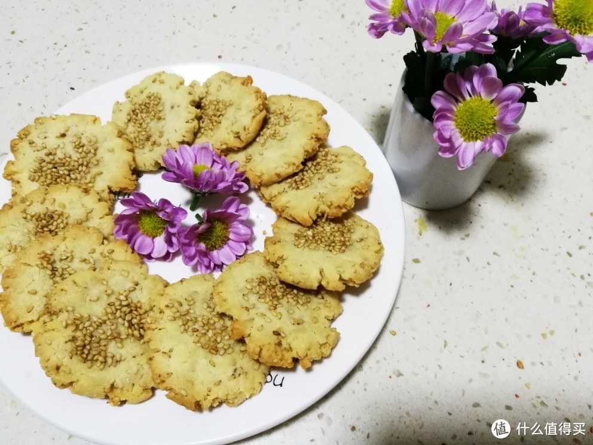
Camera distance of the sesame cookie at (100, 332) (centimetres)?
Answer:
30.5 centimeters
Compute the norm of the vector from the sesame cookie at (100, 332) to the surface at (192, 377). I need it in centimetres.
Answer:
4.9 centimeters
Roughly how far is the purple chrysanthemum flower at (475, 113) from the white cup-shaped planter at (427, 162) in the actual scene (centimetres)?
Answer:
5.4 centimeters
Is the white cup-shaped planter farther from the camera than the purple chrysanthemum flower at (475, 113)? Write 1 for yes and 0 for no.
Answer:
1
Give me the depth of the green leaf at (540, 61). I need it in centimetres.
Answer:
29.3 centimeters
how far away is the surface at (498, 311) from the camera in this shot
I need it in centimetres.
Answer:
35.0 centimeters
